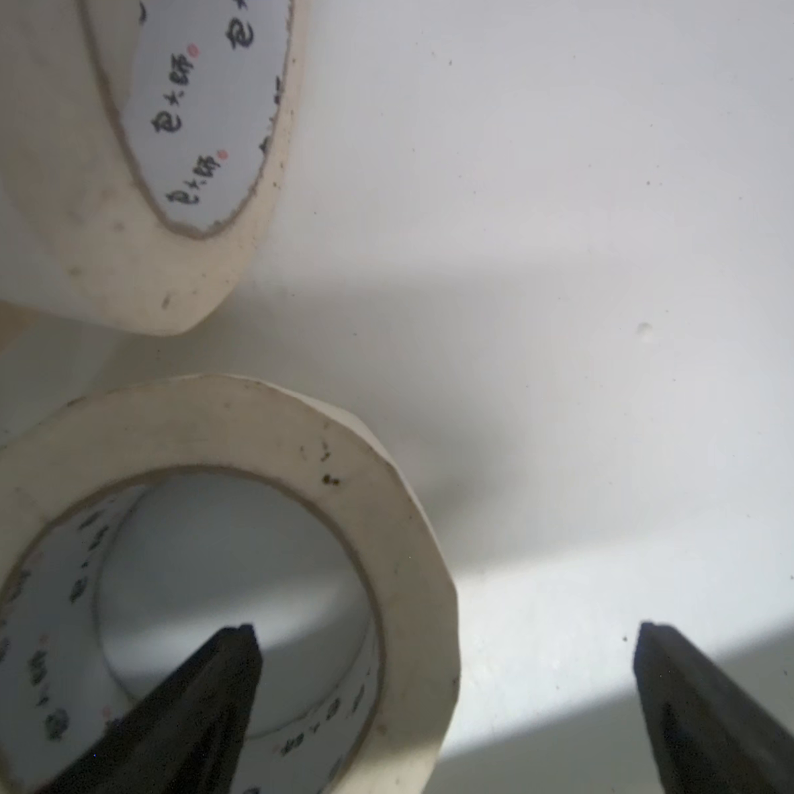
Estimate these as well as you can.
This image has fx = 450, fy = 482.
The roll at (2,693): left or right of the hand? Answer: Left for the roll at (2,693).
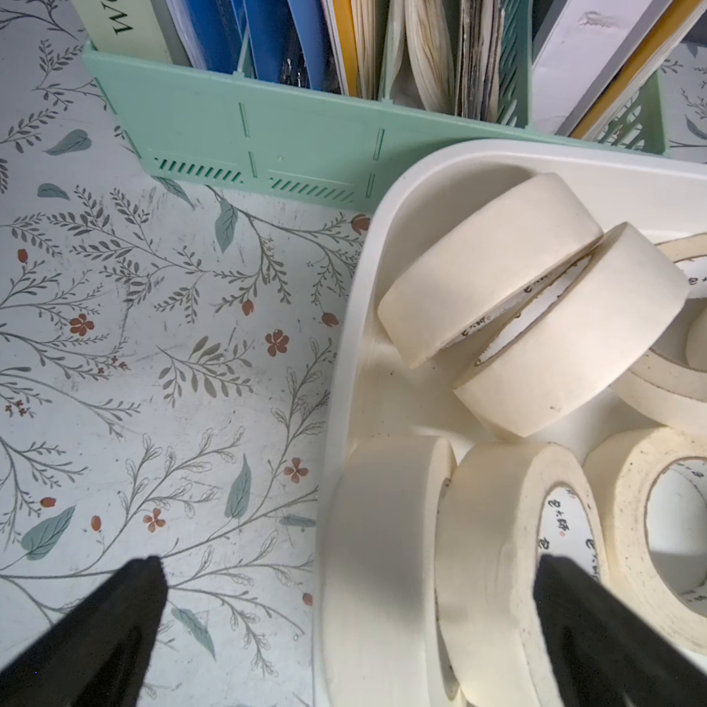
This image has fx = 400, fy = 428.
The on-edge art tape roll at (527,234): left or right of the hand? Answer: Right for the on-edge art tape roll at (527,234).
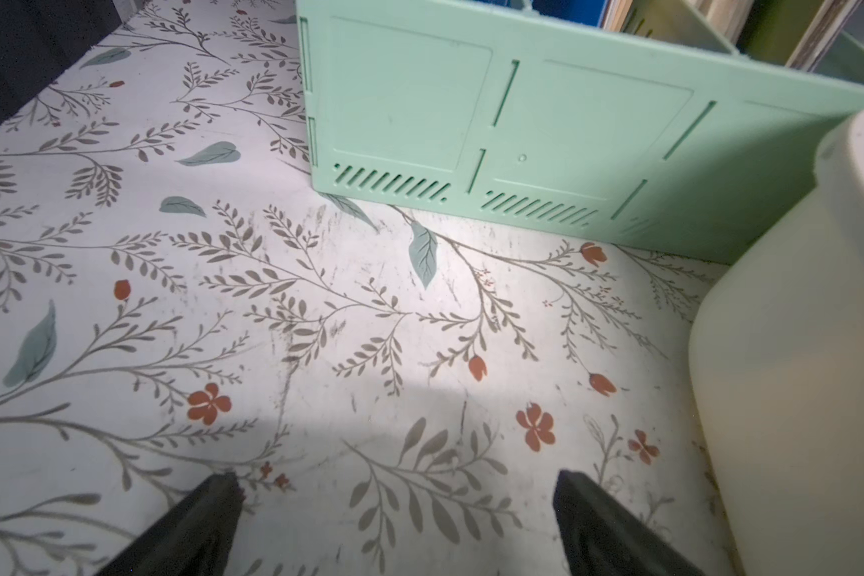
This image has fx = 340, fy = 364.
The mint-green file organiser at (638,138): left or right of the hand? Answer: Right for the mint-green file organiser at (638,138).
